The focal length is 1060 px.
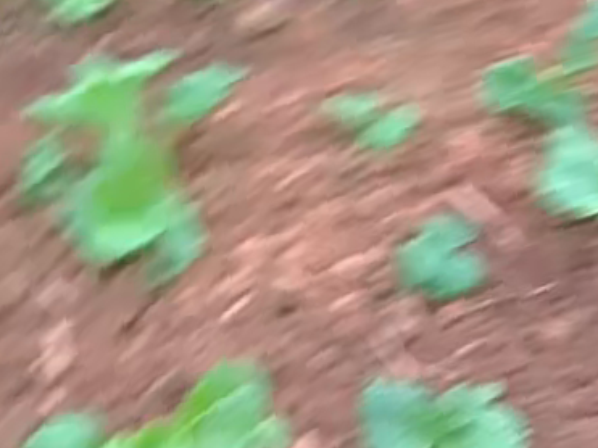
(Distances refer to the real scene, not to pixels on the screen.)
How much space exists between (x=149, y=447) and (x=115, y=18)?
1018 millimetres

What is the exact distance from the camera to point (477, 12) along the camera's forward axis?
207.4 cm

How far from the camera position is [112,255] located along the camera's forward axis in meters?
1.45

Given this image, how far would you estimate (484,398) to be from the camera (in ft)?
4.18

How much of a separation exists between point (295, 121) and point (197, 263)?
0.44 metres

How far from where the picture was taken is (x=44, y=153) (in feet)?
5.30

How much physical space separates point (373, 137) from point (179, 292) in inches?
16.78

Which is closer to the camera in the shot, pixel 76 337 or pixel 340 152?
pixel 76 337

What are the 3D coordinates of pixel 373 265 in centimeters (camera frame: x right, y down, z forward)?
(10.4, 5.8, 148.0)

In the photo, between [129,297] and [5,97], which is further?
[5,97]

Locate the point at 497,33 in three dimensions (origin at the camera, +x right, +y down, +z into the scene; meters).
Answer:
(0.383, -0.370, 2.026)

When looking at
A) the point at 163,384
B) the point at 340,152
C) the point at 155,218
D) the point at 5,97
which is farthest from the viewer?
the point at 5,97

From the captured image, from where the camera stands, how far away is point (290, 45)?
1.99 m

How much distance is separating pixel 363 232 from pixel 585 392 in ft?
1.26

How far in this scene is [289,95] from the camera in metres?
1.89

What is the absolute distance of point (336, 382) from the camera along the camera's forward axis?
1.37 m

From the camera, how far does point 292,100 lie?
6.188 ft

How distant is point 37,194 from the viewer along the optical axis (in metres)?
1.60

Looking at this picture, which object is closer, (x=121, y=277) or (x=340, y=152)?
(x=121, y=277)

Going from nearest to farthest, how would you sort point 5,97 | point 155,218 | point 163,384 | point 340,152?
1. point 163,384
2. point 155,218
3. point 340,152
4. point 5,97

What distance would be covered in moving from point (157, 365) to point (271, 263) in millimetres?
218

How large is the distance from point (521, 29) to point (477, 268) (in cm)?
73.0

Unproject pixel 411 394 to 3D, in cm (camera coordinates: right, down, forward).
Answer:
(13.8, 20.7, 128.7)
